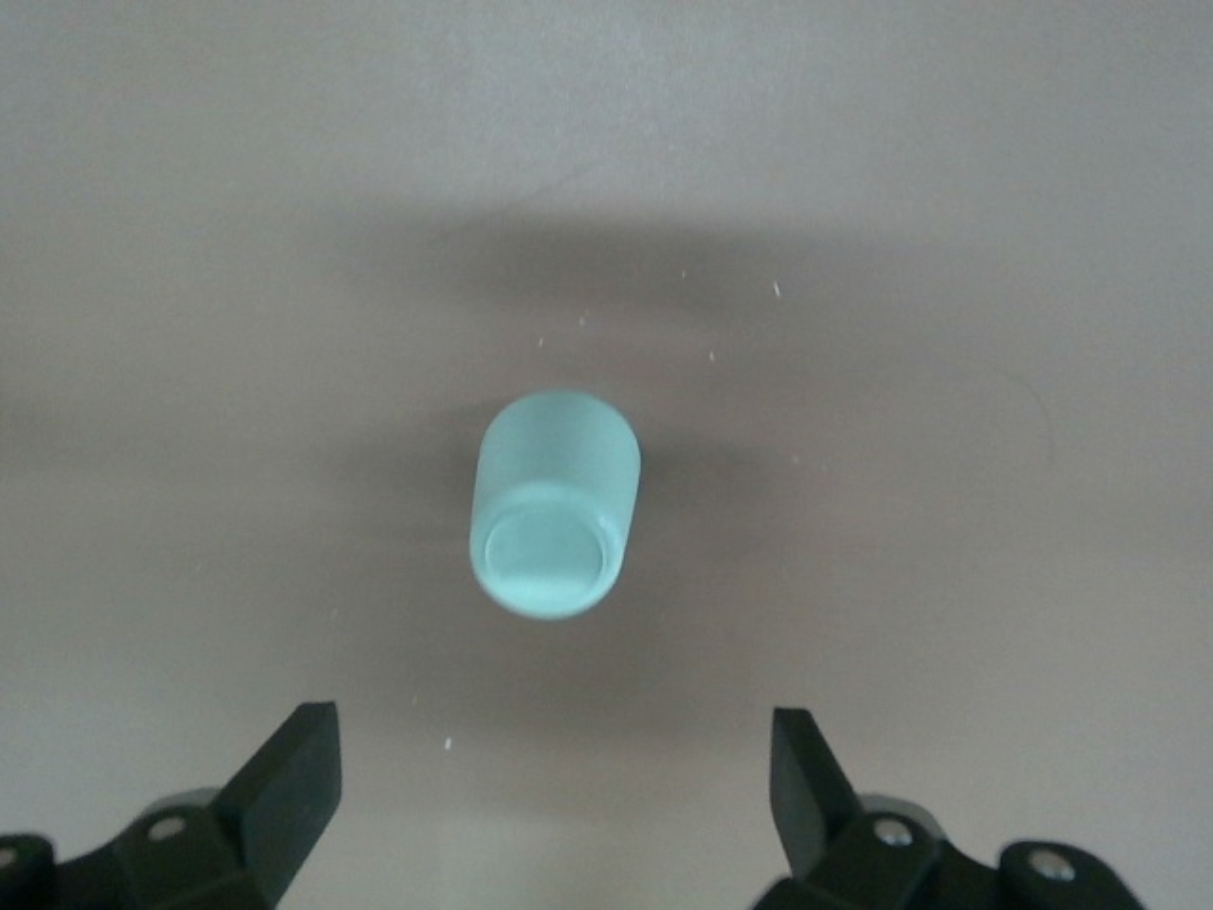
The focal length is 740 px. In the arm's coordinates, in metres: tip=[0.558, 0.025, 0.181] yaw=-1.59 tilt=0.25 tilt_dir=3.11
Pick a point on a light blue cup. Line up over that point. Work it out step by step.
Light blue cup: at (558, 473)
Where the gripper would land: (577, 522)
Error right in the picture ≈ -0.008 m
Error up in the picture ≈ 0.012 m
Picture right, in the arm's axes = (cos(yaw), sin(yaw)) = (cos(-1.59), sin(-1.59)) = (-0.019, -1.000)
Picture up, in the arm's axes = (-sin(yaw), cos(yaw)) = (1.000, -0.019)
Move = error right × picture right + error up × picture up = -0.008 × (-0.019, -1.000) + 0.012 × (1.000, -0.019) = (0.012, 0.008) m
Goal = tip + move = (0.558, 0.025) + (0.012, 0.008) = (0.570, 0.033) m
Distance to move = √(0.012² + 0.008²) = 0.014 m
Lined up before the move (within 0.02 m)? 0.014 < 0.02, so yes
